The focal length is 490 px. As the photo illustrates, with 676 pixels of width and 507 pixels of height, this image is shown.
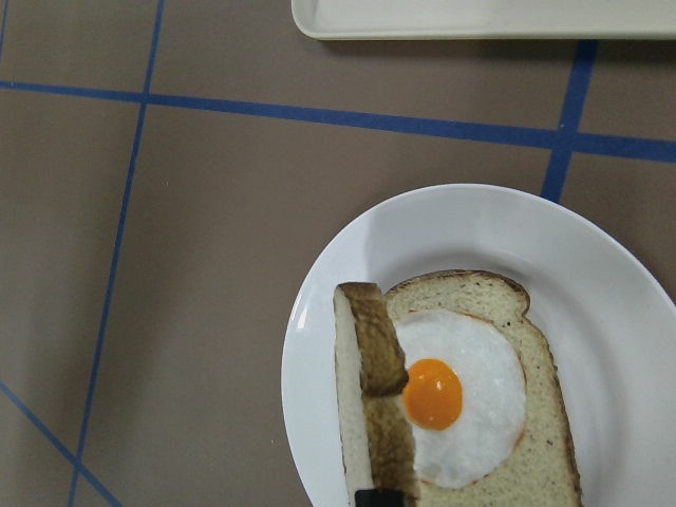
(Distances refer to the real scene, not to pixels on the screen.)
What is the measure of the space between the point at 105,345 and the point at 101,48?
1.075 ft

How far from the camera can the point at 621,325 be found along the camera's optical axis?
0.211 m

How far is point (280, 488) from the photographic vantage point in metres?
0.360

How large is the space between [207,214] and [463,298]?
0.252 m

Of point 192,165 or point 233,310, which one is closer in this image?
point 233,310

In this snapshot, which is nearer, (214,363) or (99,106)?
(214,363)

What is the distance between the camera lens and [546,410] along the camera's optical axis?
23.3 centimetres

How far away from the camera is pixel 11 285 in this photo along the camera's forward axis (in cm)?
65.7

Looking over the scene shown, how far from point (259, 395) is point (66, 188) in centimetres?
37.9

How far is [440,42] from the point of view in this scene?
0.301 metres

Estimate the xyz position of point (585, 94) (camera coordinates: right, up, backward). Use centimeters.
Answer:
(12.7, 8.1, -25.2)

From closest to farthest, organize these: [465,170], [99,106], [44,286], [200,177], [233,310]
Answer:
[465,170]
[233,310]
[200,177]
[99,106]
[44,286]

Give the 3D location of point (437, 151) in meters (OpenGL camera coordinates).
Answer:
(0.060, 0.061, -0.299)

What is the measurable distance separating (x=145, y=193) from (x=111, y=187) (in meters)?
0.064

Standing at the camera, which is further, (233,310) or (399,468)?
(233,310)

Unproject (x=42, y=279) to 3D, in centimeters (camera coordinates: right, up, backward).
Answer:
(-36.6, -3.4, -60.1)

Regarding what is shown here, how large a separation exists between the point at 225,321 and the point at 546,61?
296 mm

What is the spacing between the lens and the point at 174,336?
0.442 m

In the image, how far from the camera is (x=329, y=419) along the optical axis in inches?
12.27

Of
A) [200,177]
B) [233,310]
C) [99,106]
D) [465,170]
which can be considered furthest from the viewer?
[99,106]

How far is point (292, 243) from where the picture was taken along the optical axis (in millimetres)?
365

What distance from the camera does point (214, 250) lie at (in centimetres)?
41.5

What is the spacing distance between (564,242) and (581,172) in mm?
51
